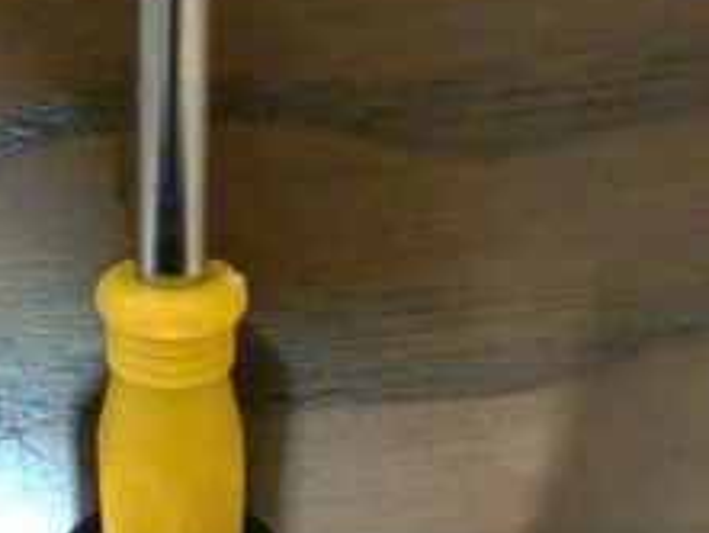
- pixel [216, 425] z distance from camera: 7.2 cm
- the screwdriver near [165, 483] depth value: 7.1 cm
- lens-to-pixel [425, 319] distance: 8.6 cm
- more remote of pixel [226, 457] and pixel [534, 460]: Pixel [534, 460]
